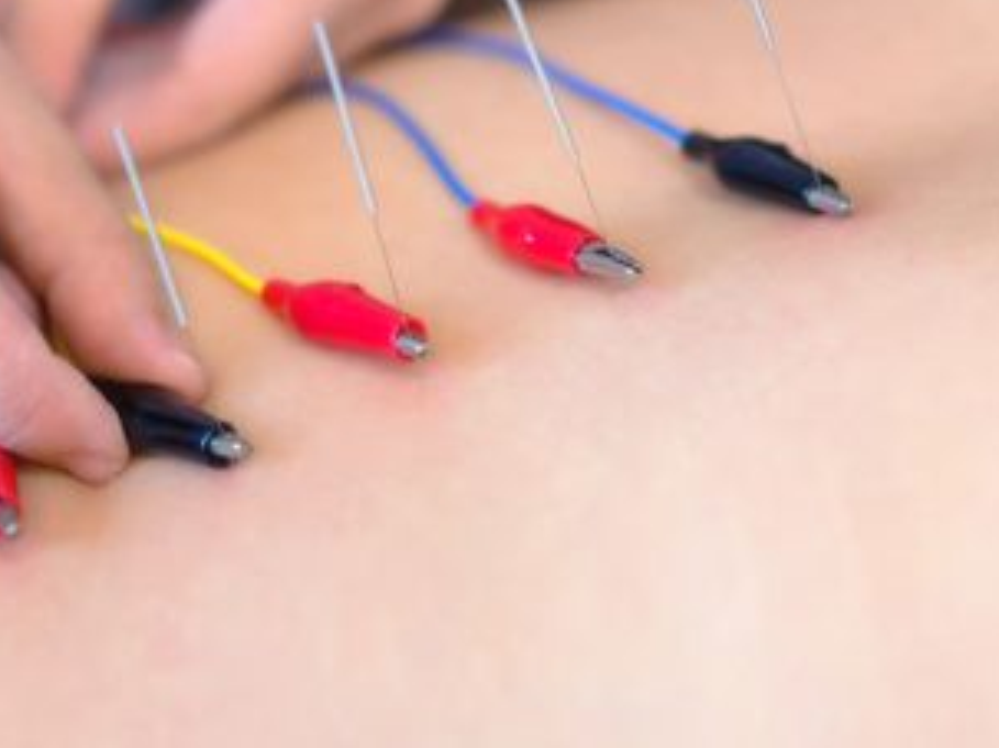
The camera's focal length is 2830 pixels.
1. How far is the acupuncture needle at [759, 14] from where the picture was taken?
18.1 in
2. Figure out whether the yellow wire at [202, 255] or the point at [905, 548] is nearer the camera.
the point at [905, 548]
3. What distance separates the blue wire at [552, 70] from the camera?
19.6 in
